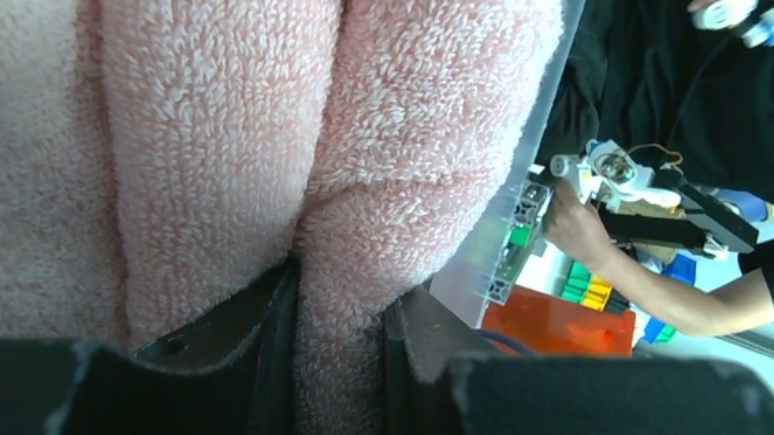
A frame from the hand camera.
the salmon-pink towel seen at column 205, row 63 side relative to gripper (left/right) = Left
